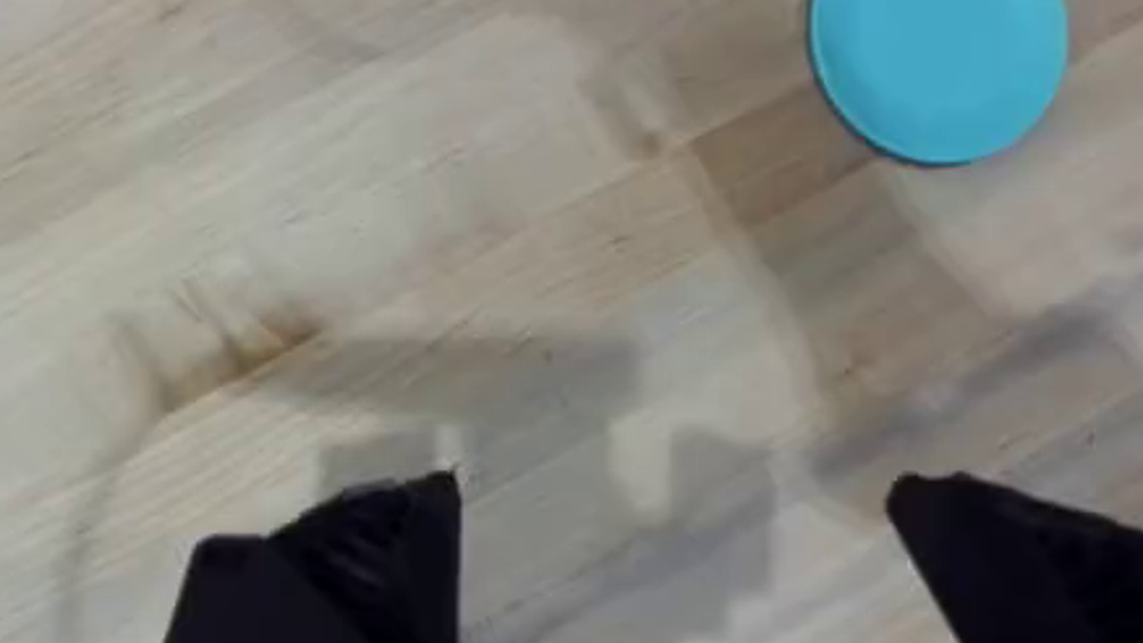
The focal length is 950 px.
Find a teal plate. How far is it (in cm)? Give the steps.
Location: (935, 16)
Edges: (812, 56), (1065, 56)
Span in the image = 1065 − 812 = 253 px
Real span ≈ 11.3 cm
Distance from the camera = focal length × real span / span in the image = 950 × 11.3 / 253 = 42.4 cm
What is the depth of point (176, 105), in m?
0.393
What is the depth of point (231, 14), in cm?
39.5
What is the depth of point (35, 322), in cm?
38.7
